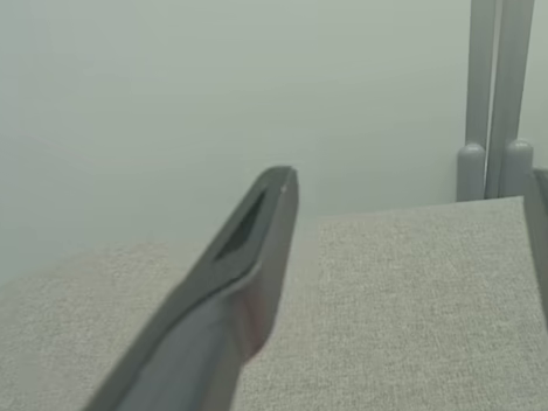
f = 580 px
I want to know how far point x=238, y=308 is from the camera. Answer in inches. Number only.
3.3
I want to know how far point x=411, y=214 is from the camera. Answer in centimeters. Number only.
47.1
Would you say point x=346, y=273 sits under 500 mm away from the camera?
Yes
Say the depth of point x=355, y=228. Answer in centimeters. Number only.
46.0
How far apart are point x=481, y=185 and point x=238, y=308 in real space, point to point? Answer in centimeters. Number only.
75.4
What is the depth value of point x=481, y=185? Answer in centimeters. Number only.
77.5
